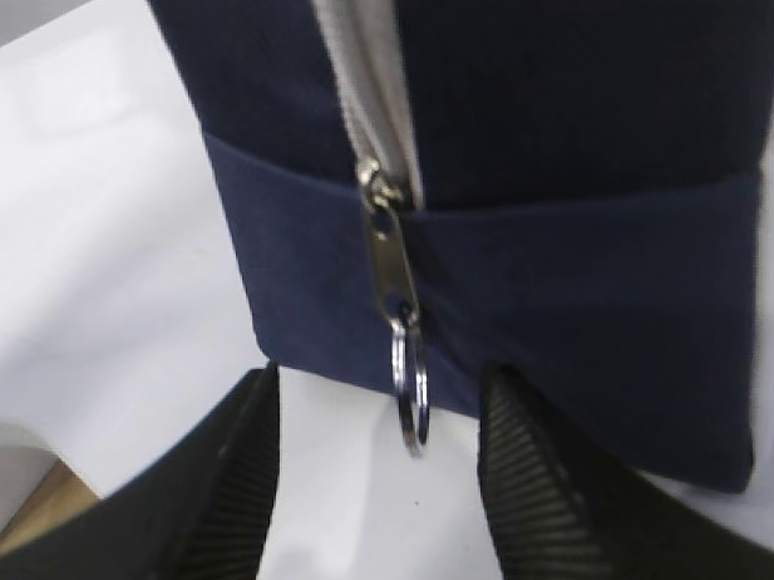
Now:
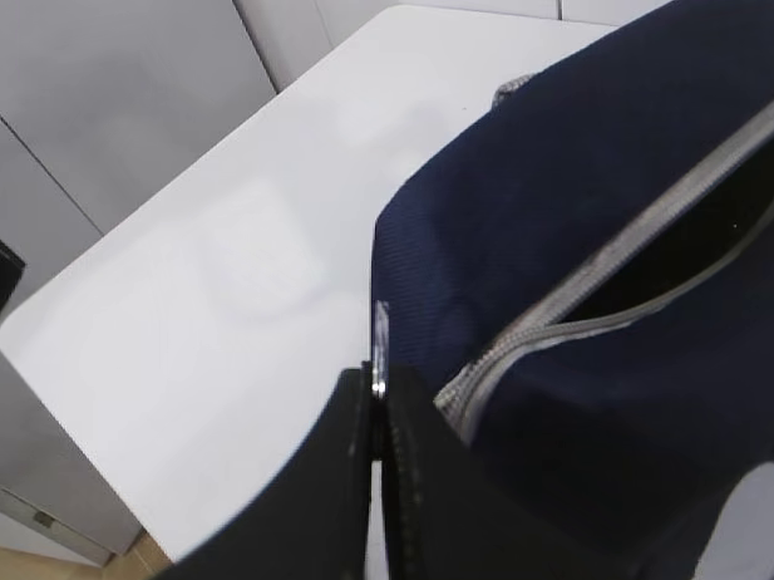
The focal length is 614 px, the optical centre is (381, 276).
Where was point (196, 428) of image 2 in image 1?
out of view
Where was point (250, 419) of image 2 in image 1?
[23, 220]
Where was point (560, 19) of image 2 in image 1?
out of view
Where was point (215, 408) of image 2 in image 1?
out of view
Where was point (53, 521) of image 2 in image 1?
out of view
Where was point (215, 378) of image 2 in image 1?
out of view
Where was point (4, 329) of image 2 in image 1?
out of view
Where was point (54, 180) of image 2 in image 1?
out of view
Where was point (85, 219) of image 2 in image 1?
out of view
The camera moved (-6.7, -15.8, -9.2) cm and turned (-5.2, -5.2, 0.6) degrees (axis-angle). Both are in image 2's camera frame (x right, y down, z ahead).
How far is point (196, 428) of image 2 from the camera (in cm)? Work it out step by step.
In image 1: out of view, so can't triangulate
Depth ≈ 43.7 cm
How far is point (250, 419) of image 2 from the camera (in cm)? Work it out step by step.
In image 1: (23, 220)
Lens distortion: small
With the camera's turn undone = (23, 220) rotated by (5.2, 5.2, -0.6) degrees = (90, 170)
Shift in y = 170 − 419 = -249 px
Pixels from centre = 170 − 276 = -106 px
Depth = (focal length × move down − pixels from centre × move ahead) / shift = (614 × (-15.8) − (-106) × (-9.2)) / (-249) = (-9701.2 − 975.2) / (-249) = -10676.4 / (-249) = 42.9 cm
